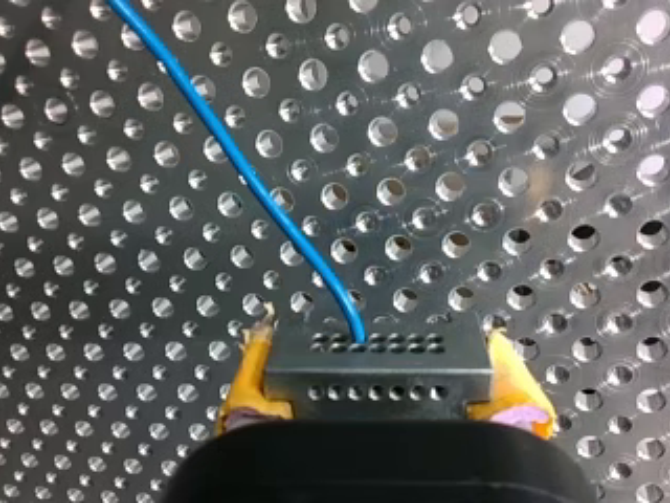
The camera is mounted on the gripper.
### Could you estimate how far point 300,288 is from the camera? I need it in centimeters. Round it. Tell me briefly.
Somewhere near 23 centimetres.

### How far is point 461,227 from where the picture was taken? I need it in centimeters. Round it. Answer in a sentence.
I'd estimate 21 centimetres.

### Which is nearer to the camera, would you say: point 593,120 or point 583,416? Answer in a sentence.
It's point 593,120.

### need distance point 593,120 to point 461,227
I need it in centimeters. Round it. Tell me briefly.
Roughly 5 centimetres in a straight line.

